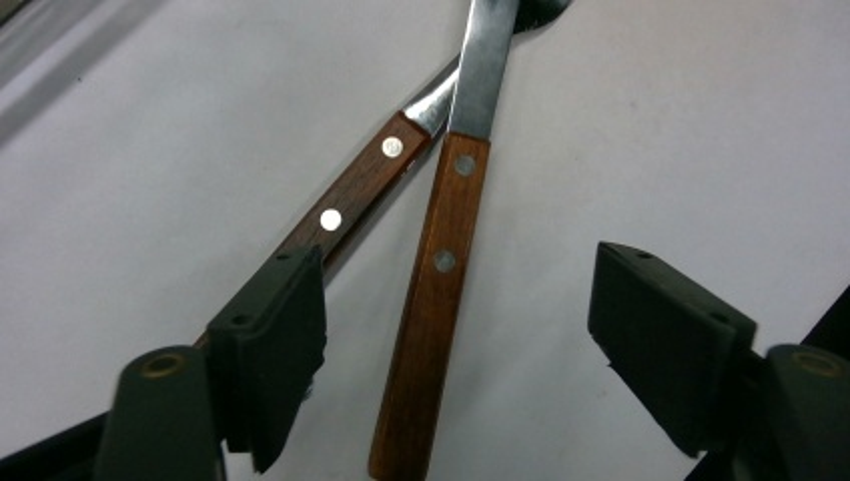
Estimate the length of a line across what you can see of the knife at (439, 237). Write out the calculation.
Physical size: about 1.4 cm
Edges: (422, 234), (469, 244)
Apparent size = sqrt((469 - 422)^2 + (244 - 234)^2) = 48 px
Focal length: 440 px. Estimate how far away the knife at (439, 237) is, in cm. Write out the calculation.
Depth = focal length * physical size / apparent size = 440 * 1.4 / 48 = 12.8 cm
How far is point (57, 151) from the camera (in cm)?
12.8
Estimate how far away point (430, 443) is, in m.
0.12
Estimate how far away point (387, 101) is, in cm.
13.4
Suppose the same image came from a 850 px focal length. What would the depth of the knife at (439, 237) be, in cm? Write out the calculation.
Depth = focal length * physical size / apparent size = 850 * 1.4 / 48 = 24.8 cm
